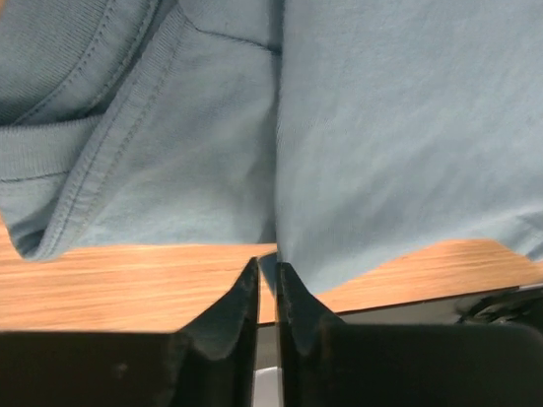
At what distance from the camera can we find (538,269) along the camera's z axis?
379 millimetres

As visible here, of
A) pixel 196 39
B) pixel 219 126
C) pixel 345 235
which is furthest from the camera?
pixel 345 235

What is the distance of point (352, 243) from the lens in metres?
0.18

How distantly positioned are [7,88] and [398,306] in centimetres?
33.8

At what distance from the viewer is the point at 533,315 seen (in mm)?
431

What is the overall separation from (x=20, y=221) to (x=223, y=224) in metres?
0.07

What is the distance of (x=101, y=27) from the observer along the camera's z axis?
0.10m

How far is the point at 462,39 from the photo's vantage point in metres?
0.12

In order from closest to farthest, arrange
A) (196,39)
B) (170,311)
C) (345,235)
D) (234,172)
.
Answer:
1. (196,39)
2. (234,172)
3. (345,235)
4. (170,311)

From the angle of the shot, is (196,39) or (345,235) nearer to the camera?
(196,39)

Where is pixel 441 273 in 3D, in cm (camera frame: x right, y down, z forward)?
(14.0, 5.8, 31.4)

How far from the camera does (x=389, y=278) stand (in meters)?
0.29

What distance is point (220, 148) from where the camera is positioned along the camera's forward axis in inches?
5.04

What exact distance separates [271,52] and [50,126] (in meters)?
0.06

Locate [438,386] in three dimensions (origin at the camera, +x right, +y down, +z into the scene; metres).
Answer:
(0.013, 0.015, 0.030)

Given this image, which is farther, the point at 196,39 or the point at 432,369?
the point at 196,39

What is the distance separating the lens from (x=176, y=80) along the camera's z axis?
0.10 m

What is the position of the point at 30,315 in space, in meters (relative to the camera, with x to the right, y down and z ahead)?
(-0.129, 0.060, 0.204)

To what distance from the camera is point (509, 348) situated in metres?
0.03

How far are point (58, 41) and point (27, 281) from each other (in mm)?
127

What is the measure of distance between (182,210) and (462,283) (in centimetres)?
29.9

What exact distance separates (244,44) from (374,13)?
37 mm
